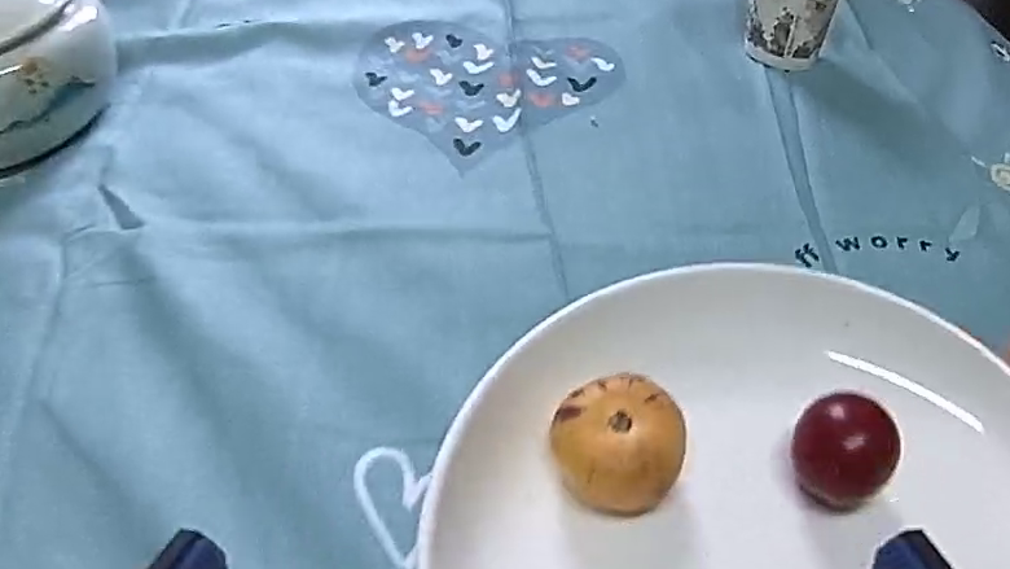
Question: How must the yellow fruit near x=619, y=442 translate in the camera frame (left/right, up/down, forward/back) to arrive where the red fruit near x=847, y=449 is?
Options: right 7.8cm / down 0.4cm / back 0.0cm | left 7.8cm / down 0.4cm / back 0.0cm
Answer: right 7.8cm / down 0.4cm / back 0.0cm

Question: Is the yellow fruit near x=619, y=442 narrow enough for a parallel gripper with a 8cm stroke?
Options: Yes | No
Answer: Yes

